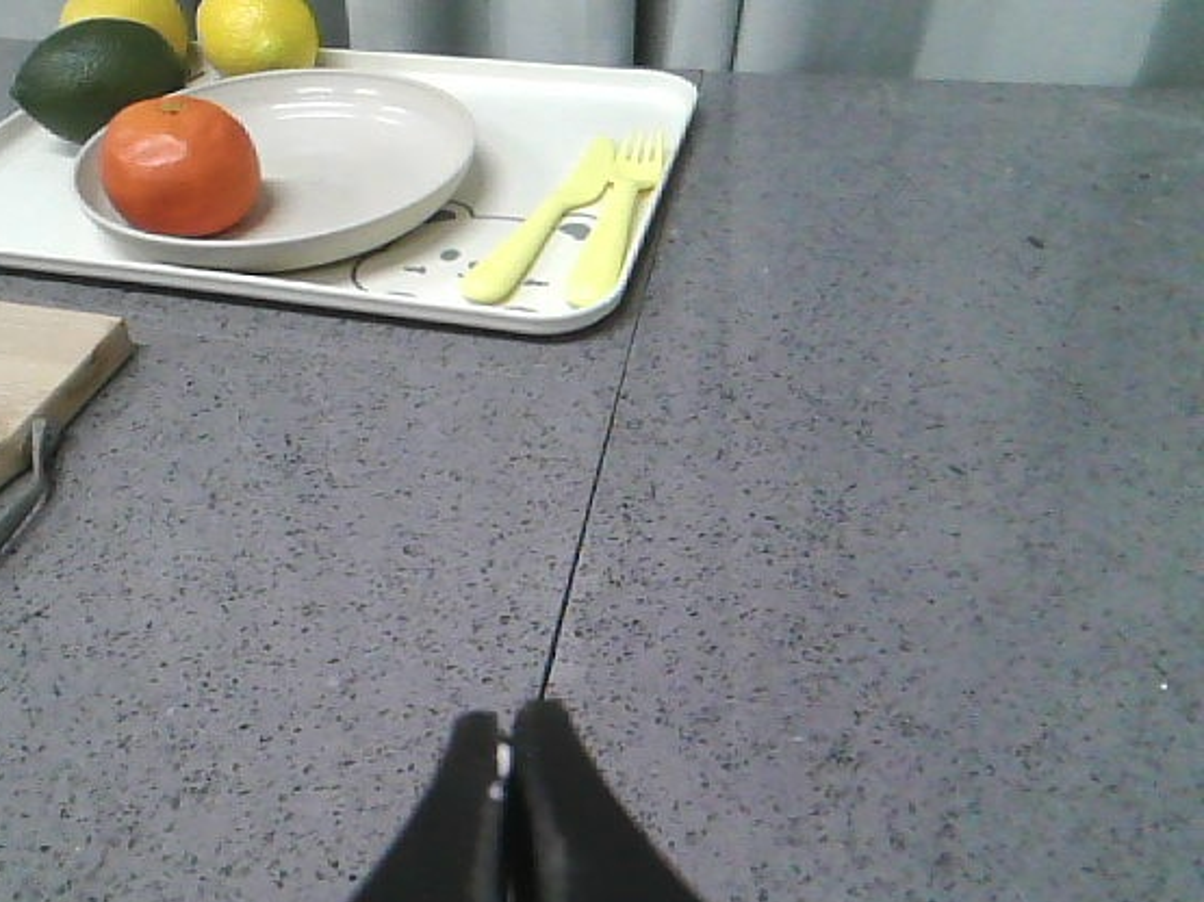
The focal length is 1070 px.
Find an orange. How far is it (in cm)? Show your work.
Pixel: (178, 161)
Edge pixels: (100, 165), (259, 165)
Size in pixels = 259 - 100 = 159 px
Real size ~ 6.9 cm
Distance from the camera = focal length * real size / size in pixels = 1070 * 6.9 / 159 = 46.4 cm
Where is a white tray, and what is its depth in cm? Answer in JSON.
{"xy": [1, 207], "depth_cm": 55.7}
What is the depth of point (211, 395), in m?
0.430
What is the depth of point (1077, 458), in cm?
38.0
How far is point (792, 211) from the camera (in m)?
0.521
